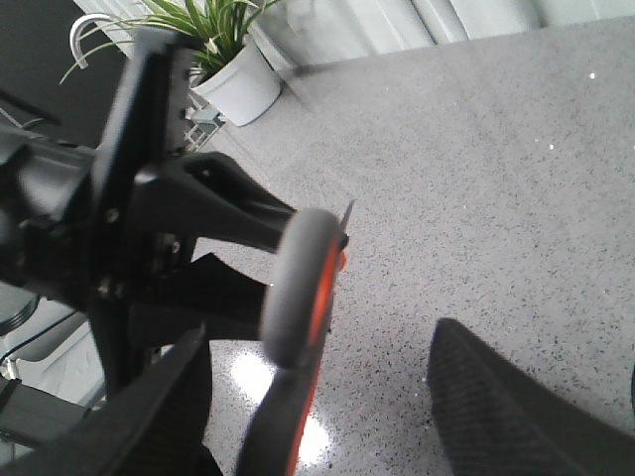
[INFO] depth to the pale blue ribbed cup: No pale blue ribbed cup in view
[INFO] deeper object, the point at (x=561, y=215) vs the potted plant: The potted plant
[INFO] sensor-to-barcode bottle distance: No barcode bottle in view
